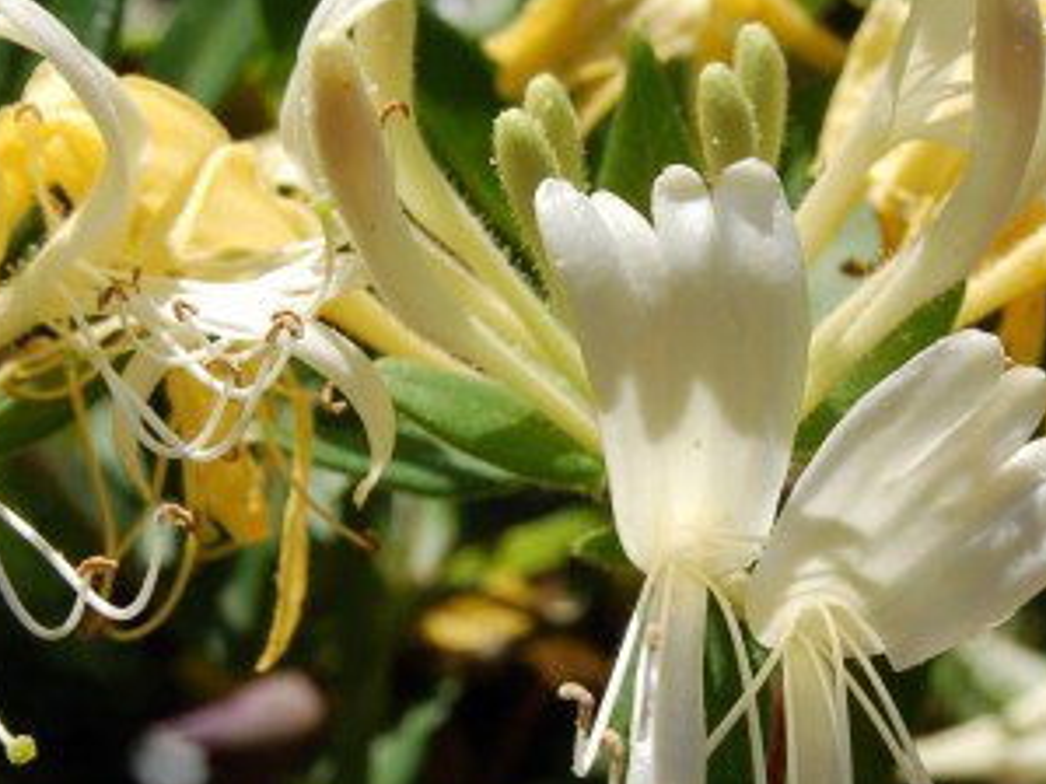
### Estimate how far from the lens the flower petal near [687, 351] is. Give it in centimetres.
That's 20.0 centimetres.

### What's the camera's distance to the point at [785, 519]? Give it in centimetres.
I'd estimate 20.1 centimetres.

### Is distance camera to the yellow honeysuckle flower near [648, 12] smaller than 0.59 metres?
yes

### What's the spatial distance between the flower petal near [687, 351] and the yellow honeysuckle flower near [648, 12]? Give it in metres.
Looks like 0.059 metres.

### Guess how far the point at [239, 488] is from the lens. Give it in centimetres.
The camera is 23.2 centimetres from the point at [239, 488].

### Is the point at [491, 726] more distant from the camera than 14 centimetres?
yes

